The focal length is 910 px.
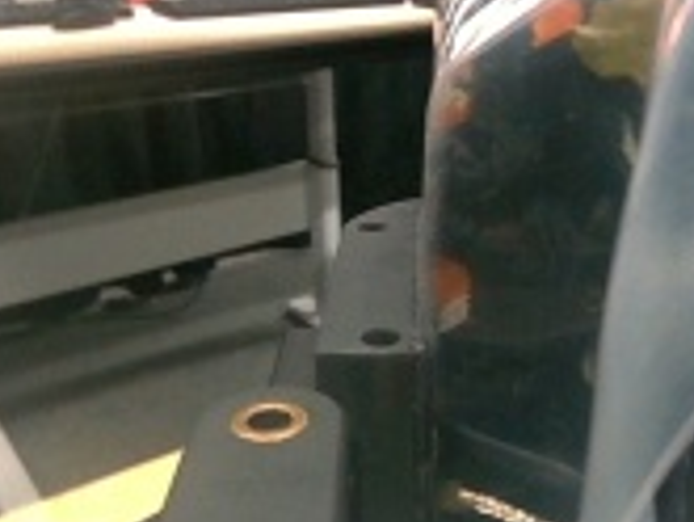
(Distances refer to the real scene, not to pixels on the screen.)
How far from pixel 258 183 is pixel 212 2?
45.7cm

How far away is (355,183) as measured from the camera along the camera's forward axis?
2.558 meters

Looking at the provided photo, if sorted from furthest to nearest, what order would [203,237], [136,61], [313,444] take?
[203,237] > [136,61] > [313,444]

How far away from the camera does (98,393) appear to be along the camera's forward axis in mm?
1843

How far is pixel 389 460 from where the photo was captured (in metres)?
0.086

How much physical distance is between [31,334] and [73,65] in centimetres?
113.5

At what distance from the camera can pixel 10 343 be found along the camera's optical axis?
6.717 ft

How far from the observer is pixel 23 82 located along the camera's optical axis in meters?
1.049

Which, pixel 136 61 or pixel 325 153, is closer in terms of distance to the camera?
pixel 136 61

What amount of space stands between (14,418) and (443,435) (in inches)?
70.90

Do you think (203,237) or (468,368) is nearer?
(468,368)

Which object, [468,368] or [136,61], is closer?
[468,368]

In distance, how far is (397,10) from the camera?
5.142ft

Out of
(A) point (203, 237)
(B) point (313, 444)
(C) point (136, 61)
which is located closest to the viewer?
(B) point (313, 444)

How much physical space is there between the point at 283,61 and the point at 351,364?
3.899 feet

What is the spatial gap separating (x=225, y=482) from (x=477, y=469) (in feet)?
0.086

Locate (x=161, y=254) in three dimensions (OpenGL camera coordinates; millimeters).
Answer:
(-353, 10, -1827)

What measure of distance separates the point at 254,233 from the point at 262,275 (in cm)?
46.8

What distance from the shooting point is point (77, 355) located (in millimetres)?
1996

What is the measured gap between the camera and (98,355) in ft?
6.550

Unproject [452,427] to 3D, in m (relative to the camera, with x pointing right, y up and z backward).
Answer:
(0.010, -0.016, -0.085)

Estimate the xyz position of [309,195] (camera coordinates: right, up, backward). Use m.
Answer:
(-0.073, 0.136, -1.961)

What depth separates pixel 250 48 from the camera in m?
1.207
